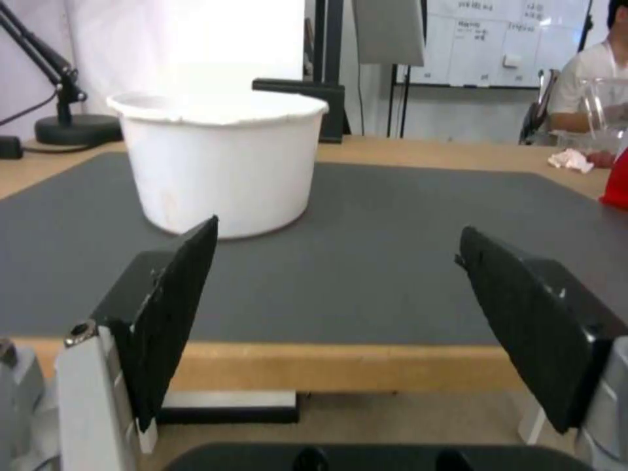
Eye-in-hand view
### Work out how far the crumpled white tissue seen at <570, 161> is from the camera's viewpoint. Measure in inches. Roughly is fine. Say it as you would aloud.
Twenty-six inches

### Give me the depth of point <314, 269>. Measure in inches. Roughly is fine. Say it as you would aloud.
Eleven inches

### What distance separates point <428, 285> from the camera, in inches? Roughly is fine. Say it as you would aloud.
Eleven inches

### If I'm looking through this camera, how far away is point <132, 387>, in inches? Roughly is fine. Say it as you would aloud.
Three inches

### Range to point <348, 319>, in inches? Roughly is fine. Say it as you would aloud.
Nine inches

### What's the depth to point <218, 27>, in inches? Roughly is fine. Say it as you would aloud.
Thirty inches

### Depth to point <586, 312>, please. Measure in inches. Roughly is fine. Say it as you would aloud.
Three inches

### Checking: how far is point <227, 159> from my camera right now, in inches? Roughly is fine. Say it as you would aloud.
Eleven inches

